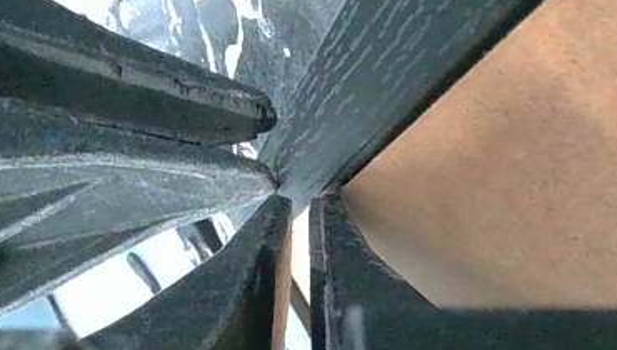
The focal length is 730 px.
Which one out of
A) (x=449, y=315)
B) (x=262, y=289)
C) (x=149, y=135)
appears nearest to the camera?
(x=449, y=315)

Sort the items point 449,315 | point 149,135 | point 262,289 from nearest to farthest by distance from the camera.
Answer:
point 449,315 → point 262,289 → point 149,135

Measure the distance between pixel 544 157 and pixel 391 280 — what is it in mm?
40

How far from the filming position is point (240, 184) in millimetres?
163

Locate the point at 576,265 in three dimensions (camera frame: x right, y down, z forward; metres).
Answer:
(0.046, 0.016, 0.125)

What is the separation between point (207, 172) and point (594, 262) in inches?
3.10

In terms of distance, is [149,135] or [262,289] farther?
[149,135]

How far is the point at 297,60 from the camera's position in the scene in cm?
19.1

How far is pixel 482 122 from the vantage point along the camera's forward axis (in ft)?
0.420

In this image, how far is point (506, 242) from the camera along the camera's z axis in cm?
13.9

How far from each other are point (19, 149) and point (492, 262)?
93 millimetres

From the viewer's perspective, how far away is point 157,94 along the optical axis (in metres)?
0.157

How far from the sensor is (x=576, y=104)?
0.347 feet

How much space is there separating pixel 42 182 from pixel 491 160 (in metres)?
0.089

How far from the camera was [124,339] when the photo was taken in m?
0.076

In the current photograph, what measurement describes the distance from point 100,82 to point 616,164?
103mm

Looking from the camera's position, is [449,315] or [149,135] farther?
[149,135]

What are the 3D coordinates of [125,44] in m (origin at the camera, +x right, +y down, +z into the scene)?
(-0.039, -0.028, 0.155)

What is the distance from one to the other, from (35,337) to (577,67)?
0.086m

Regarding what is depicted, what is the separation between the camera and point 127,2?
329mm

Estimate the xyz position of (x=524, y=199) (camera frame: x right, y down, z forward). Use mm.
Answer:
(39, 4, 129)

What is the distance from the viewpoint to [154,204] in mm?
162

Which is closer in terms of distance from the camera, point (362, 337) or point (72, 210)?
point (362, 337)
